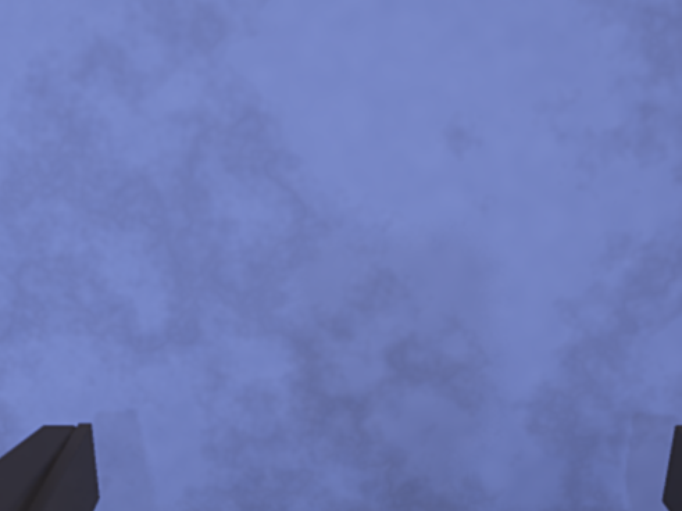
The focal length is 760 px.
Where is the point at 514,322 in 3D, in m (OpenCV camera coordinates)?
(0.030, 0.012, 0.133)

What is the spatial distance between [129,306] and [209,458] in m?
0.03

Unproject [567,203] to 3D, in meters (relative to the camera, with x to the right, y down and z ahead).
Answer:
(0.038, -0.009, 0.128)

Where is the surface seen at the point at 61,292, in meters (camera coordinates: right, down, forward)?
(-0.049, 0.006, 0.131)

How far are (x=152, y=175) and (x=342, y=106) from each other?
34mm

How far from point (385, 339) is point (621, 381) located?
0.04 meters

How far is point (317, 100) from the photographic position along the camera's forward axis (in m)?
0.12

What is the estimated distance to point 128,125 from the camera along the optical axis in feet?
0.41

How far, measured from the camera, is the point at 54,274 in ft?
0.43

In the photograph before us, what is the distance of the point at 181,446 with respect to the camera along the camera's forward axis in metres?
0.14

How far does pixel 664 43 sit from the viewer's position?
0.12 m

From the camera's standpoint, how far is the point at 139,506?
142mm

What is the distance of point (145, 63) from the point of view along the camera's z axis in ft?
0.40

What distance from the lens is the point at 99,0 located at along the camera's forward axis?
11.9 centimetres

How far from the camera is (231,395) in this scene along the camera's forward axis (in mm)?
137
